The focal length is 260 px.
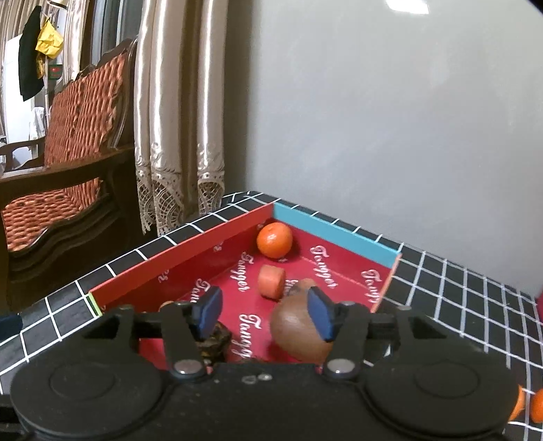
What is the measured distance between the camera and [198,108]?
47.7 cm

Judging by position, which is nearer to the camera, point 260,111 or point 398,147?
point 398,147

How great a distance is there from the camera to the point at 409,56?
0.993 feet

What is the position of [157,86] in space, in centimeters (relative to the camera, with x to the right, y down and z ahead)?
(-21.9, -26.5, 42.2)

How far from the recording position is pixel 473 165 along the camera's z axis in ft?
0.98

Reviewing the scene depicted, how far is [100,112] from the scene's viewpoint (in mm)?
592

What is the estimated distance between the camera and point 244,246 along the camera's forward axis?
0.991 feet

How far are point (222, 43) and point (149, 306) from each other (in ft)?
1.56

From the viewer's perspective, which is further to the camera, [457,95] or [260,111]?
[260,111]

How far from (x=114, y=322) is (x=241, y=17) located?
0.61 m

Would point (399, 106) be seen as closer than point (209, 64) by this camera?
Yes

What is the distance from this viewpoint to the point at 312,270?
0.976 ft

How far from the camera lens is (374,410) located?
40 millimetres

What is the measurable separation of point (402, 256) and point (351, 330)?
0.32 metres

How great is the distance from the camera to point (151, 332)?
81 millimetres

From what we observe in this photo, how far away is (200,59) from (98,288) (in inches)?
18.14

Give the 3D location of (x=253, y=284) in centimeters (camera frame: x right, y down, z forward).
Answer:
(-1.9, 6.8, 27.1)

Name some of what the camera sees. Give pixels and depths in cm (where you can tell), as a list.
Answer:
- box [180,243]
- orange [274,239]: 29.5 cm
- dark lumpy fruit [215,338]
- brown fruit [295,330]: 17.6 cm
